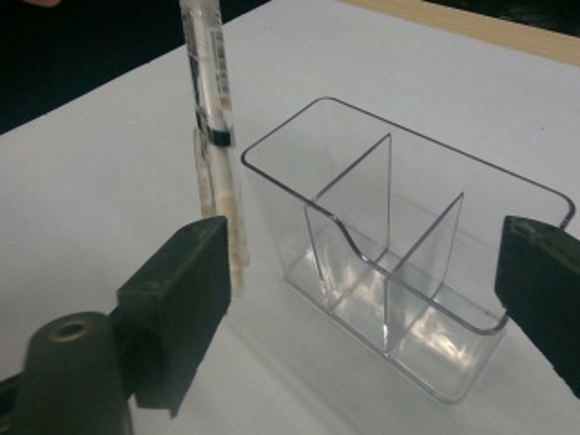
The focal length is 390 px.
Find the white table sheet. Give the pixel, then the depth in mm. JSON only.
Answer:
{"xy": [53, 191], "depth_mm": 357}

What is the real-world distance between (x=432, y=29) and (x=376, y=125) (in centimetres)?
32.3

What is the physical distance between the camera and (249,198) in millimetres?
311

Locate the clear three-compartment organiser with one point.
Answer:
(397, 245)

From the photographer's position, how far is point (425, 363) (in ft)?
0.66

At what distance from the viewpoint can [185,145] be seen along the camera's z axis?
36.9 cm

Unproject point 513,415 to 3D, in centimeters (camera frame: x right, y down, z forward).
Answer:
(10.8, 9.6, 18.0)

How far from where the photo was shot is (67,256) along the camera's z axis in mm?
304

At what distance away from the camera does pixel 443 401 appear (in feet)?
0.62

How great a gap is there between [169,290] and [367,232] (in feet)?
0.59

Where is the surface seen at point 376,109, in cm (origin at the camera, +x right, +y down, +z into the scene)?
(7.9, -9.9, 35.6)

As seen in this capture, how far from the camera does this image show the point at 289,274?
0.794 feet

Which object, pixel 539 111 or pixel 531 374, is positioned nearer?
pixel 531 374

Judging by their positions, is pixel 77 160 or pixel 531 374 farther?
pixel 77 160

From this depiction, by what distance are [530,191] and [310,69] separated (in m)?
0.32

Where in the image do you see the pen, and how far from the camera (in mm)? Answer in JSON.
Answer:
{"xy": [211, 116], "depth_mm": 127}

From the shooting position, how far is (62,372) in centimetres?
5.6

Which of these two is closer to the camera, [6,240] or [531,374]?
[531,374]

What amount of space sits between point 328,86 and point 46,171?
0.906ft

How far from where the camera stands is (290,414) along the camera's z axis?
0.662 feet
